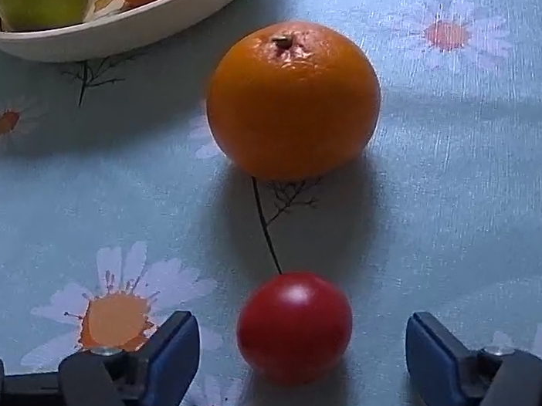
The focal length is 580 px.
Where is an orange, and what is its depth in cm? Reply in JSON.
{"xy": [292, 104], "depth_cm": 18.5}
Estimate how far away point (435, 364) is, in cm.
11.3
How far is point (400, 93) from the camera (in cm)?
24.1
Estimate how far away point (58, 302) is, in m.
0.193
